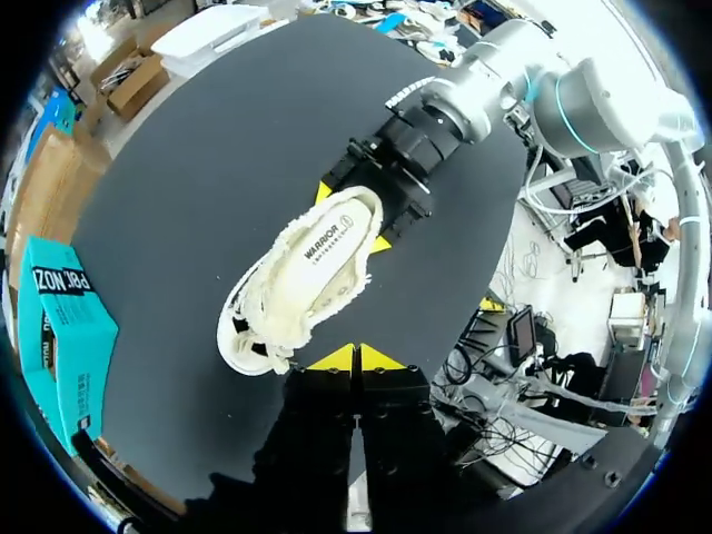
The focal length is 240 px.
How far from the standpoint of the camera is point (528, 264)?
139.6cm

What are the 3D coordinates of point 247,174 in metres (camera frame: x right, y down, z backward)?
(-0.153, -0.122, -0.285)

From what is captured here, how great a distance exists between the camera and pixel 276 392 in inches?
10.41

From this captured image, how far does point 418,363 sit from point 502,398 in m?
0.872

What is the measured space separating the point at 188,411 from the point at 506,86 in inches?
23.60

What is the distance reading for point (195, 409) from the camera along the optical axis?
0.756 ft

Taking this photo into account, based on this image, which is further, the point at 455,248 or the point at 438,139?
the point at 455,248

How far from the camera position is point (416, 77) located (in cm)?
37.8

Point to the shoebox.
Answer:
(62, 324)

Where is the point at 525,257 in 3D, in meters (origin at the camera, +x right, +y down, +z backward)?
(1.212, -0.030, -1.392)

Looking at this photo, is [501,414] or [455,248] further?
[501,414]

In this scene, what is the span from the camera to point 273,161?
0.966ft

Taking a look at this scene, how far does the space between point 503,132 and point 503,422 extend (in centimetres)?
121.0

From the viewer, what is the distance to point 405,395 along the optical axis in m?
0.070

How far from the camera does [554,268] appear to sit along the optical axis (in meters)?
1.487

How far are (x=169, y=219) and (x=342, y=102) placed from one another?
327 mm

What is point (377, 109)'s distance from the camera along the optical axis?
1.123ft

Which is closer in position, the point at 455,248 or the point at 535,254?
the point at 455,248
